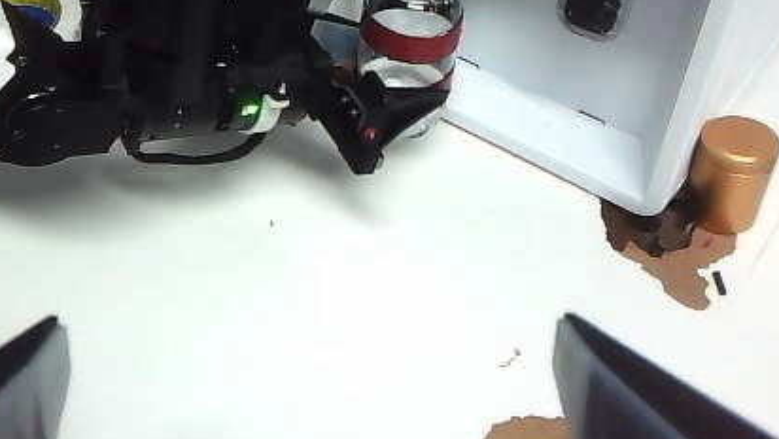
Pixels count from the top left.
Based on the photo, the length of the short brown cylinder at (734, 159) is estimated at 7.8 cm.
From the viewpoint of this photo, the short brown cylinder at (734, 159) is 53.0 cm away.
